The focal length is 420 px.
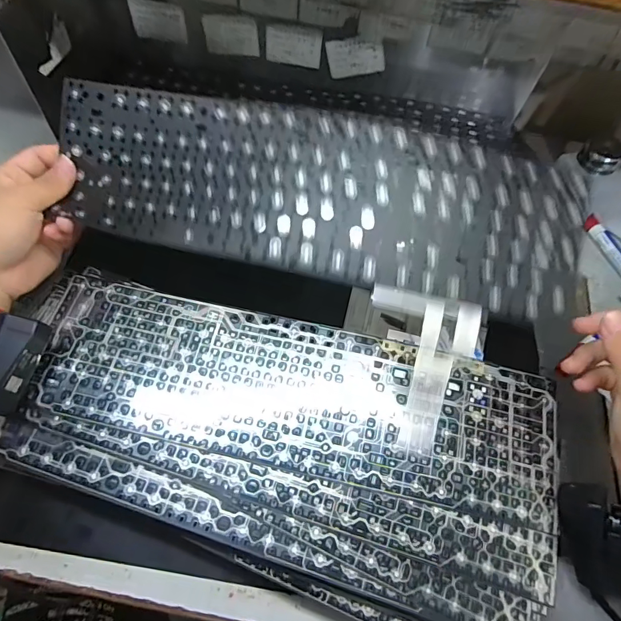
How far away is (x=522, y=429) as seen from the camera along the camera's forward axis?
32.7cm

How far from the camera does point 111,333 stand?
34.7 cm

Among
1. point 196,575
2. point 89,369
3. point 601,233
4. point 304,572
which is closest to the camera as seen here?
point 304,572

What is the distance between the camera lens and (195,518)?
281 millimetres

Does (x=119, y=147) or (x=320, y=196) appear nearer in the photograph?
(x=320, y=196)

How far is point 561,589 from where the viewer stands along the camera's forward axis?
0.304m

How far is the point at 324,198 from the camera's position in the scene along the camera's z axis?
0.317m

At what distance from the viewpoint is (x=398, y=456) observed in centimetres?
30.8

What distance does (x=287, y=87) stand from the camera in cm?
50.9

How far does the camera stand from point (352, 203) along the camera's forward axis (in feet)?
1.038

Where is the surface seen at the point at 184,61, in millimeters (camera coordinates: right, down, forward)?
(-151, -293, 518)

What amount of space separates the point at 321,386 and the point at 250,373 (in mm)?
59

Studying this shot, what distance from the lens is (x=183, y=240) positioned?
32.7 centimetres

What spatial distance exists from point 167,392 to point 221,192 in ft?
0.533

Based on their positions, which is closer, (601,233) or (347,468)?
(347,468)

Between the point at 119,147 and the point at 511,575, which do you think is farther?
the point at 119,147

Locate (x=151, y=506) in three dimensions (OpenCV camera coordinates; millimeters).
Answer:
(-112, 138, 281)

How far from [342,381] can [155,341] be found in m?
0.159

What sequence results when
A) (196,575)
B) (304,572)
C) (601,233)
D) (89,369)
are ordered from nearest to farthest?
(304,572)
(196,575)
(89,369)
(601,233)

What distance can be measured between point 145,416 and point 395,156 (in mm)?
273

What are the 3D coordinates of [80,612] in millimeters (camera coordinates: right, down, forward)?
(-276, 363, 471)

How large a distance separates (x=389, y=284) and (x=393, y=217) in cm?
5.0

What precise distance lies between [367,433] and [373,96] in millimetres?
392
